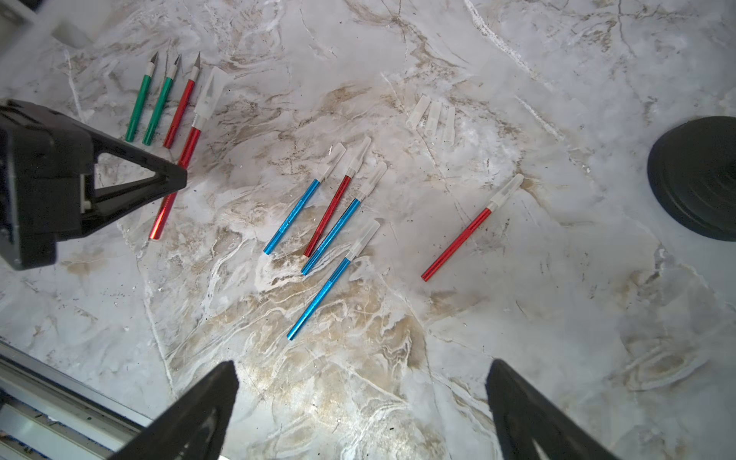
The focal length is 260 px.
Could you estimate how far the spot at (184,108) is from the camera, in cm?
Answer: 34.2 cm, roughly.
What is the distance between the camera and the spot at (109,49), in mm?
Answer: Close to 387 mm.
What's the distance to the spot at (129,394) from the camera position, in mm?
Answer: Maybe 269 mm.
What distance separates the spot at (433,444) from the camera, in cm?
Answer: It's 22.8 cm away.
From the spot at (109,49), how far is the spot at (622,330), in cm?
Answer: I get 71.8 cm.
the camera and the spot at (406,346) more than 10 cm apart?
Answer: yep
